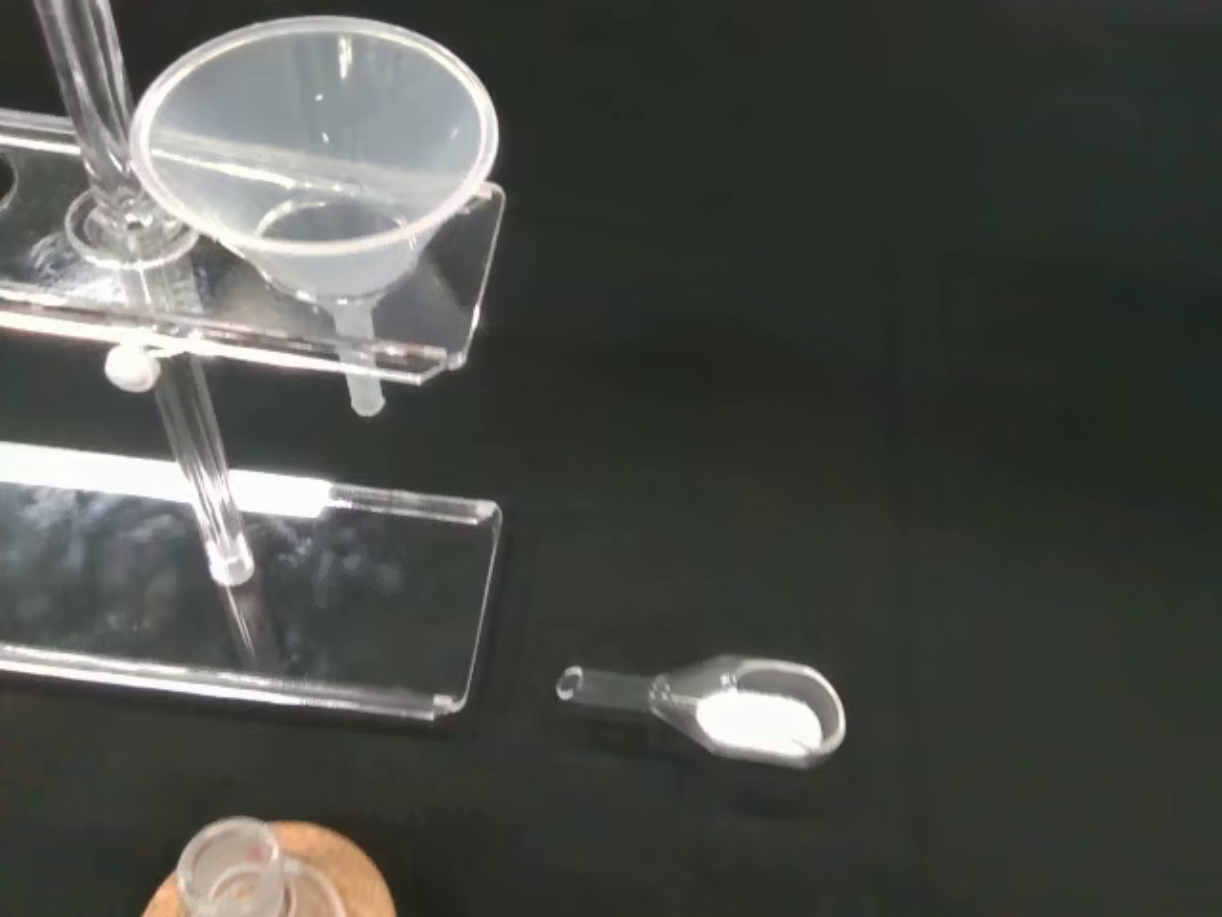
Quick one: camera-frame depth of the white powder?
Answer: 432 mm
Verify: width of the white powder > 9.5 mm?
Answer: Yes
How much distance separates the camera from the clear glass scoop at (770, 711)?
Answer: 434 mm
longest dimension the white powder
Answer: 47 mm
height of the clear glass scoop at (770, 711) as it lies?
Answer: 19 mm
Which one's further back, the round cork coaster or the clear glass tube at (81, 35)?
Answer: The round cork coaster
